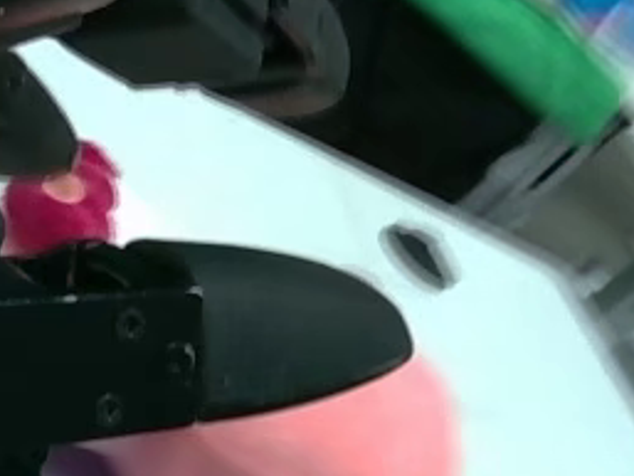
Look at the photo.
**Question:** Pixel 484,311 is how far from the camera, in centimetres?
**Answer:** Approximately 72.6 cm

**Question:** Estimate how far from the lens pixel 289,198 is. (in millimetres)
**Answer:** Approximately 648 mm

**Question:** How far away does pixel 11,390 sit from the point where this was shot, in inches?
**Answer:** Approximately 3.8 in

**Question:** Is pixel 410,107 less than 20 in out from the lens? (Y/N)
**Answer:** N

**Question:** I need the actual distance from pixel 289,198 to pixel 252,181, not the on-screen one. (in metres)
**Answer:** Approximately 0.031 m

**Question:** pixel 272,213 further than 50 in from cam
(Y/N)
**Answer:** N

